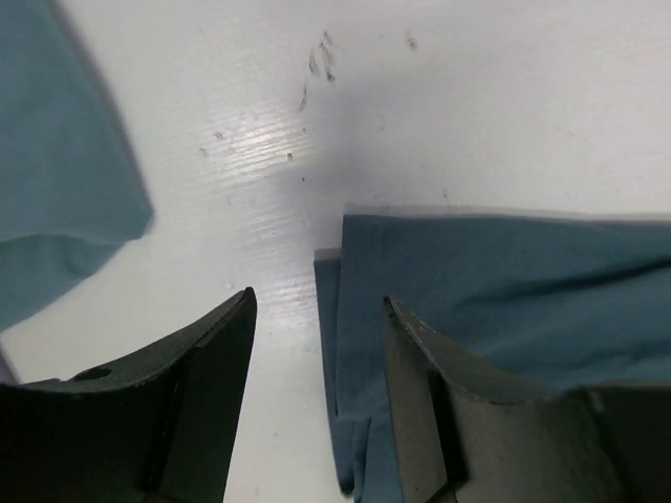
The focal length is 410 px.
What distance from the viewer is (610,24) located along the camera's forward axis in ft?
0.730

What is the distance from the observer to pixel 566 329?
261 mm

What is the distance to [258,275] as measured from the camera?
256 mm

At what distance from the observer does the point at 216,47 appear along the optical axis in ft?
0.720

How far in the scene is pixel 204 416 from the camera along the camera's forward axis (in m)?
0.096

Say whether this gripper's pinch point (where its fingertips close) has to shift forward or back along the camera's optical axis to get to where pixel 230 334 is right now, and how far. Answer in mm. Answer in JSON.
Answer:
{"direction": "back", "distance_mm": 34}

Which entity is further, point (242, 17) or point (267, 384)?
point (267, 384)

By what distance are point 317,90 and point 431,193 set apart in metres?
0.089

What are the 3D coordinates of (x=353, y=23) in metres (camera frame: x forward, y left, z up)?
(0.218, -0.011, 0.124)

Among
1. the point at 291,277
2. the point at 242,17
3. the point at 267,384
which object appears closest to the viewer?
the point at 242,17

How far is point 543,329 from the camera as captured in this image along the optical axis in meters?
0.260

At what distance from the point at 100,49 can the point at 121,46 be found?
0.037 ft

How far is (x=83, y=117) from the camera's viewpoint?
0.689 feet

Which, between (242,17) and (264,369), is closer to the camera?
(242,17)

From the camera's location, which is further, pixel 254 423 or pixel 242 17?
pixel 254 423

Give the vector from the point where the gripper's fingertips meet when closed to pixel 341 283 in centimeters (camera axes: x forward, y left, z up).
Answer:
(10.5, -1.0, 0.0)

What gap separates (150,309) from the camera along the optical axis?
260 mm

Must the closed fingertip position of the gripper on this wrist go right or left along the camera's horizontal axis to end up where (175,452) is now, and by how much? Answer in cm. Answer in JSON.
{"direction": "left", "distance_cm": 2.5}

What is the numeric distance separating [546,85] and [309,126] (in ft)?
0.447

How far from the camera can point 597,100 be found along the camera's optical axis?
23.3 cm

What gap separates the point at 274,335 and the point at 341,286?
0.057m

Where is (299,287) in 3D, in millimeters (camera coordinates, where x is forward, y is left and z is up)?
(260, 22, -21)

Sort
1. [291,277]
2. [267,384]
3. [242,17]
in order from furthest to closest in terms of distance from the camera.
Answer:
1. [267,384]
2. [291,277]
3. [242,17]

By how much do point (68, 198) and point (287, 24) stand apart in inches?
5.79

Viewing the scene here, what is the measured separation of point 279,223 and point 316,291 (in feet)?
0.161

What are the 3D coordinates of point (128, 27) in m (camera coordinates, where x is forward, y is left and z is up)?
(0.215, 0.109, 0.120)

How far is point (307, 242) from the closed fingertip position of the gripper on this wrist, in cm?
10.6
